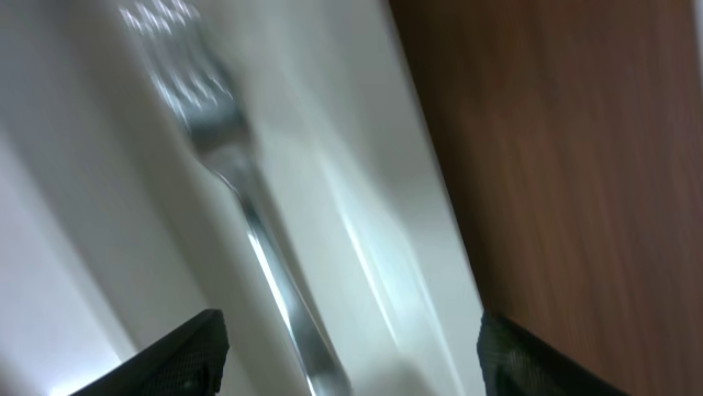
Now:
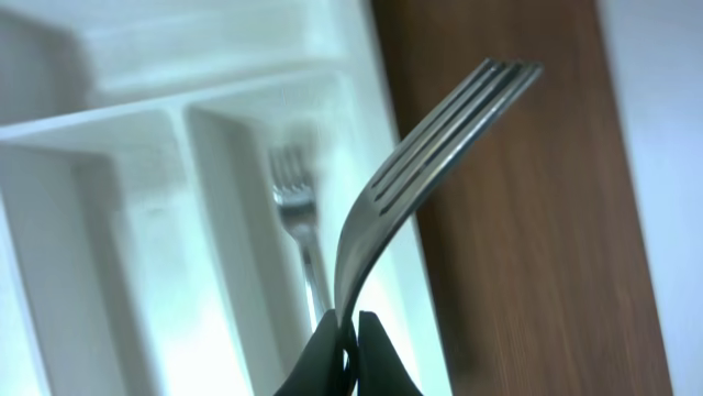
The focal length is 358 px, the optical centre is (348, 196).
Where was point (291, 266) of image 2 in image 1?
[224, 224]
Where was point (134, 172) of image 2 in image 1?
out of view
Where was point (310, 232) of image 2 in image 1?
[247, 166]
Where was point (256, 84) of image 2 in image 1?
out of view
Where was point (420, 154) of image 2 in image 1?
moved
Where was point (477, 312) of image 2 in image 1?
[499, 250]
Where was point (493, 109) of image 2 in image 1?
moved
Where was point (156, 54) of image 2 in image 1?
out of view
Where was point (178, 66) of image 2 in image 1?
out of view
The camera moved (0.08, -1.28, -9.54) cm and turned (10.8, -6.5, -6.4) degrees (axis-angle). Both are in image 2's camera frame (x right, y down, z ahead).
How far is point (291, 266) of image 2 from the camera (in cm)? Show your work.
Match in image 1: (224, 224)
Lens distortion: small
With the camera's turn undone = (224, 224) rotated by (-10.8, 6.5, 6.4) degrees = (259, 280)
Shift in x = 259 - 291 = -32 px
Pixels from centre = 259 - 348 = -89 px
Depth = (focal length · move right - pixels from centre · move ahead) / shift = (358 · 0.08 - (-89) · (-9.54)) / (-32) = (28.64 - 849.06) / (-32) = -820.42 / (-32) = 25.6 cm
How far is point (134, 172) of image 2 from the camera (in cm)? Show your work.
Match in image 1: out of view, so can't triangulate
Depth ≈ 24.3 cm
